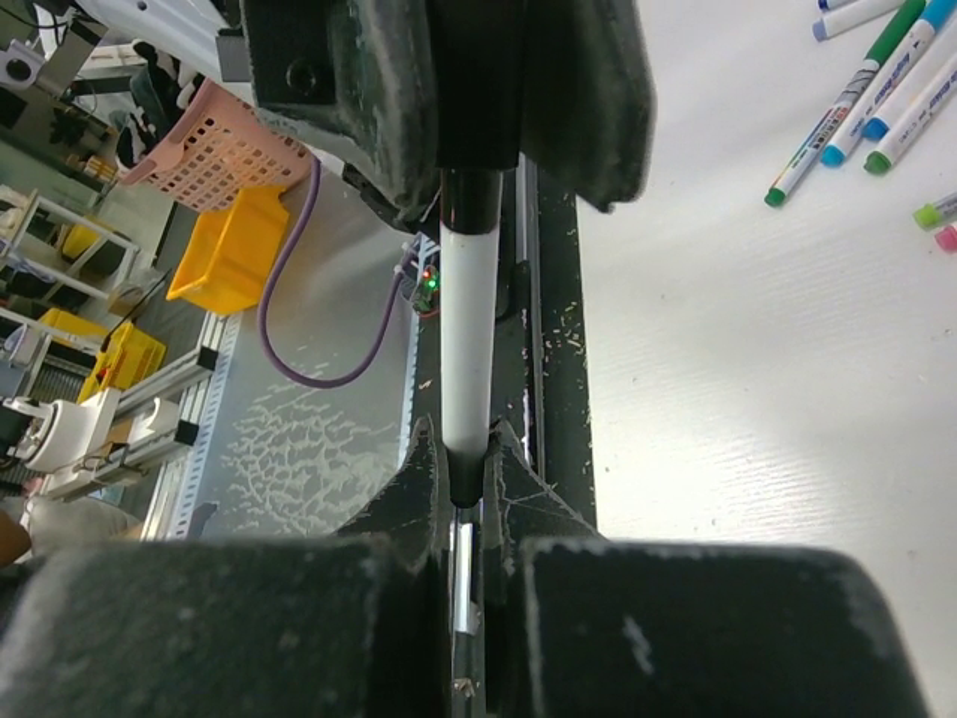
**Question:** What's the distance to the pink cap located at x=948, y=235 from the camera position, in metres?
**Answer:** 0.282 meters

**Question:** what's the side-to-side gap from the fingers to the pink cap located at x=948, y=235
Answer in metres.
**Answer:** right by 0.232 meters

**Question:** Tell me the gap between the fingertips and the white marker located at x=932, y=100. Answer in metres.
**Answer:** 0.334 meters

